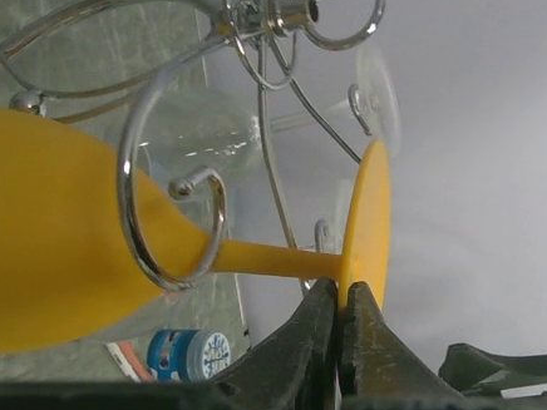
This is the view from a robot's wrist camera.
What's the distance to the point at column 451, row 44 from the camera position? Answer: 67.6 cm
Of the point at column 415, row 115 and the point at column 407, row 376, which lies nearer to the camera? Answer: the point at column 407, row 376
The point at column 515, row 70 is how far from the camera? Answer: 64.7 cm
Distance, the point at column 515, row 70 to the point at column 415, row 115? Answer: 13.9 cm
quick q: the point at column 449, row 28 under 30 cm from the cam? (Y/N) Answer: N
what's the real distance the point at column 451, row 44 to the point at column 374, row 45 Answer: 10.2 cm
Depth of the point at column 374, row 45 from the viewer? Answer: 71.8 cm
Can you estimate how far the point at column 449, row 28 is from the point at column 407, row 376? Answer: 68.0 cm
